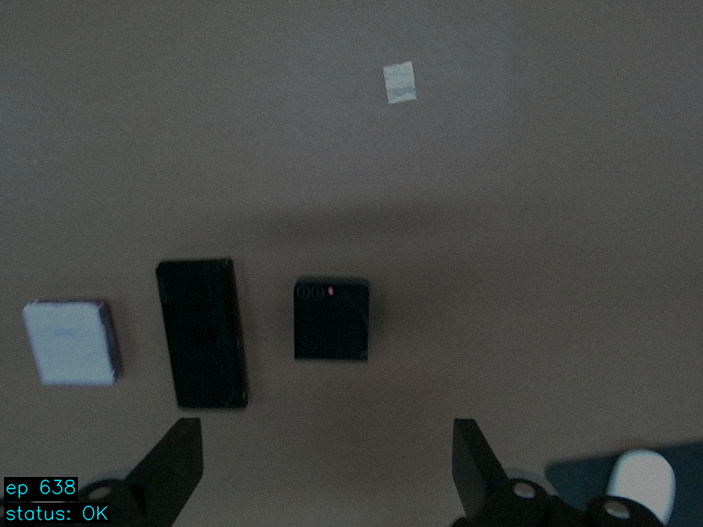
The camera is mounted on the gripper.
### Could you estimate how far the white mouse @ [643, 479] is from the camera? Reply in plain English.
The camera is 44.6cm from the white mouse @ [643, 479].

